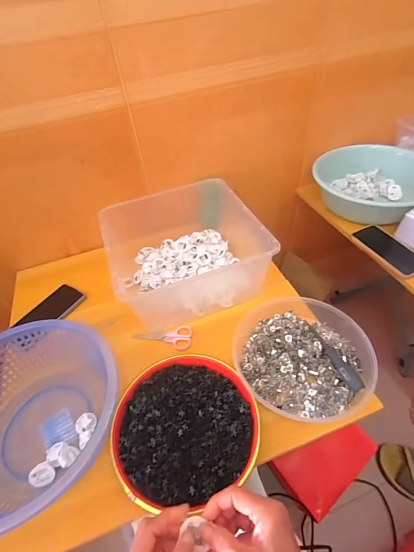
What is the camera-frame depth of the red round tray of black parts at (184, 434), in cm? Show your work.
Opposite edges: (194, 355), (194, 513)
Real size parallel to the image plane ≈ 24.4 cm
Size in pixels = 513 − 355 = 158 px
Focal length ≈ 300 px
Distance = focal length × real size / size in pixels = 300 × 24.4 / 158 = 46.3 cm
